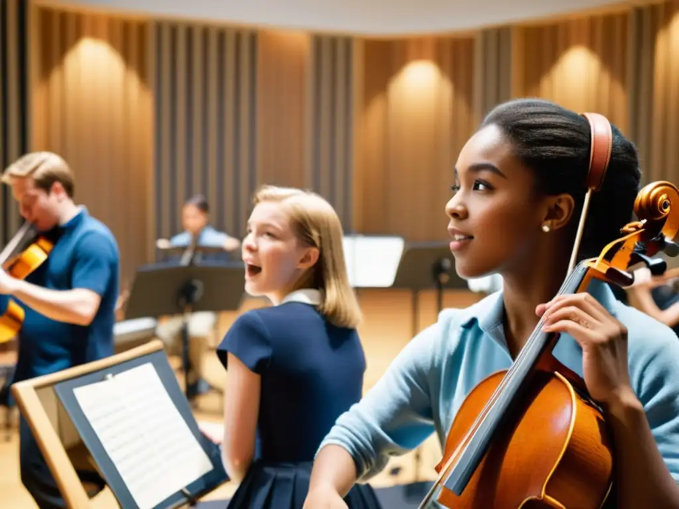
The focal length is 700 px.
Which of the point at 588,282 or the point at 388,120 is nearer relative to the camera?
the point at 588,282

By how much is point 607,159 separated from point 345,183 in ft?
27.2

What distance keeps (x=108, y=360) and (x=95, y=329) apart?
1229mm

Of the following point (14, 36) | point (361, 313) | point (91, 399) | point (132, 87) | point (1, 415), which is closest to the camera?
point (91, 399)

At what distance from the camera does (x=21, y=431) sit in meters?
2.36

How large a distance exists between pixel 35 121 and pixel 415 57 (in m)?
4.71

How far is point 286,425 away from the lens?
1.62 meters

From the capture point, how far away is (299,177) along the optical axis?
9047mm

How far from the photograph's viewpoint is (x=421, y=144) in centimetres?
928

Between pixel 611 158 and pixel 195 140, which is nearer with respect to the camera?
pixel 611 158

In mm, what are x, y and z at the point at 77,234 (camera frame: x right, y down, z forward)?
(-932, -72, 2502)

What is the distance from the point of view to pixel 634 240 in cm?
88

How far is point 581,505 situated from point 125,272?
786 centimetres

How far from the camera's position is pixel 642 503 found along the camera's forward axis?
0.79 meters

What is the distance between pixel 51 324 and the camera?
8.11 ft

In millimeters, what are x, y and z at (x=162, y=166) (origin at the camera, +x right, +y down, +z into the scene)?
(-2084, -1044, 8305)

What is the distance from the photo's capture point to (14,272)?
2.49 m

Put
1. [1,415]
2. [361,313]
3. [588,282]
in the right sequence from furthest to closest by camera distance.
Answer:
[1,415] > [361,313] > [588,282]

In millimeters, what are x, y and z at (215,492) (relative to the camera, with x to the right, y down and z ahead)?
(-612, 1176, 3484)

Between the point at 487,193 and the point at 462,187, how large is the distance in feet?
0.14

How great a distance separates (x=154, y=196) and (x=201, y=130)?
99cm

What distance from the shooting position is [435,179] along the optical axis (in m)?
9.24

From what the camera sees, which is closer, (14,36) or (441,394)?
(441,394)
